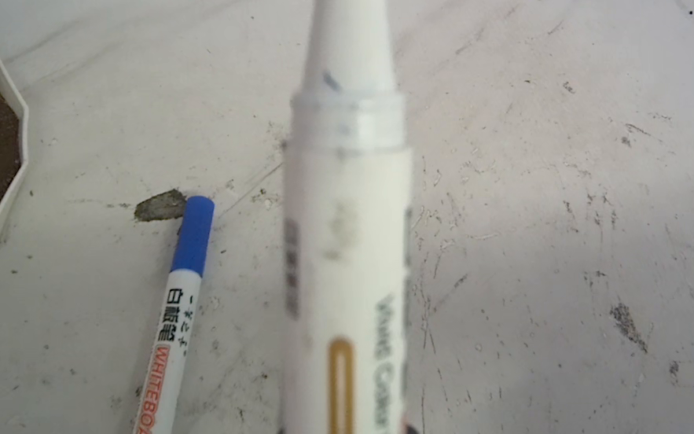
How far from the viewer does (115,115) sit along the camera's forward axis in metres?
0.261

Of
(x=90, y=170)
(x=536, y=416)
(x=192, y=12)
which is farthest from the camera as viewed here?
(x=192, y=12)

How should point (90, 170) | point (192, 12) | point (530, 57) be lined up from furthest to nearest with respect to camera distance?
point (530, 57) > point (192, 12) > point (90, 170)

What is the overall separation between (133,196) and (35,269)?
0.156 feet

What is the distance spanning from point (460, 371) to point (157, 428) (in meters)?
0.137

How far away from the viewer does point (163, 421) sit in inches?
7.94

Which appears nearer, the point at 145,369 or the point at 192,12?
the point at 145,369

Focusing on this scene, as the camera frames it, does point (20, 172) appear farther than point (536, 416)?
No

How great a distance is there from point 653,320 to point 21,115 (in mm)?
346

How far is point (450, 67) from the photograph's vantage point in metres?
0.359

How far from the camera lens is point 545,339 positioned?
0.940 ft

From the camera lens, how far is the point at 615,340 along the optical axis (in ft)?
0.987

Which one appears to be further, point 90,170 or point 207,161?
point 207,161

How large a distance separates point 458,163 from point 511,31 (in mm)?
145

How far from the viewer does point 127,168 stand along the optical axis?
9.90 inches

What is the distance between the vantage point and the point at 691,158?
40.1 centimetres

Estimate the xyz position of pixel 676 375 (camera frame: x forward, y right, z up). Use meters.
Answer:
(0.304, 0.184, -0.081)

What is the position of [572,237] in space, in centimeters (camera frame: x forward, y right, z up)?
(32.5, 13.8, -1.0)

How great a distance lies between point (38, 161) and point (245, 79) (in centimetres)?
11.1

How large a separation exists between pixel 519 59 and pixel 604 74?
83 millimetres

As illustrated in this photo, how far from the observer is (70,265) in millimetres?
226

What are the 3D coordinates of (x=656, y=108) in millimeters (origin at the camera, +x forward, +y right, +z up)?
(418, 249, 83)

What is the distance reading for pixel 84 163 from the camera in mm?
246
